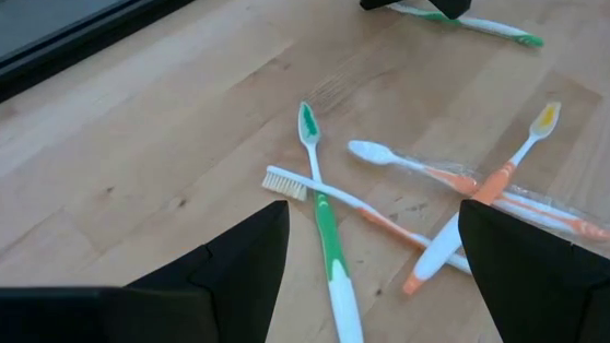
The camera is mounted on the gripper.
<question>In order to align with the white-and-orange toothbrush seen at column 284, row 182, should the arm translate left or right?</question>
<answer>Left.</answer>
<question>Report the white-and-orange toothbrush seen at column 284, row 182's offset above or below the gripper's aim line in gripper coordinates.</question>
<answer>Go 1.9 in down.</answer>
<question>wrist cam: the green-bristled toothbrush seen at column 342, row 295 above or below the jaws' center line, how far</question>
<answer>Should be 3.6 in down.</answer>
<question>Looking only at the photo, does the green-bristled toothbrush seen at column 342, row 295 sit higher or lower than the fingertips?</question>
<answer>The green-bristled toothbrush seen at column 342, row 295 is lower in the photo.</answer>
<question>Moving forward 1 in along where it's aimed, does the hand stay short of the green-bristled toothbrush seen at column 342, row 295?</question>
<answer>Yes.</answer>
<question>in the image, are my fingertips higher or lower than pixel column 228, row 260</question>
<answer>In the image, the fingertips appear higher than pixel column 228, row 260.</answer>
